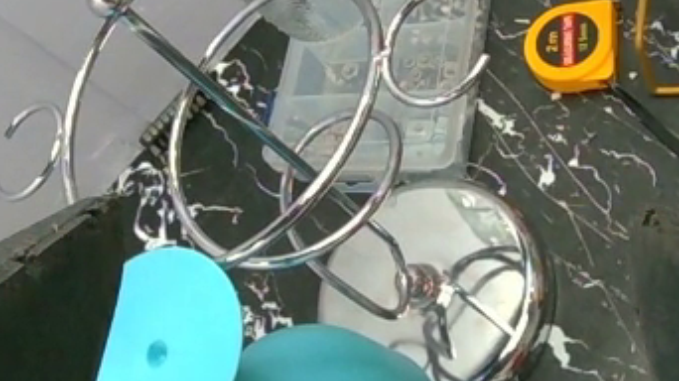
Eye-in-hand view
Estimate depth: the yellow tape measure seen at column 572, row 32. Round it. 54 centimetres.
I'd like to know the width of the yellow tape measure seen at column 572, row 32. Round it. 6 centimetres.
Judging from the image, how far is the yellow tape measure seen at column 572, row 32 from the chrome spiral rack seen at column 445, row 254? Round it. 16 centimetres.
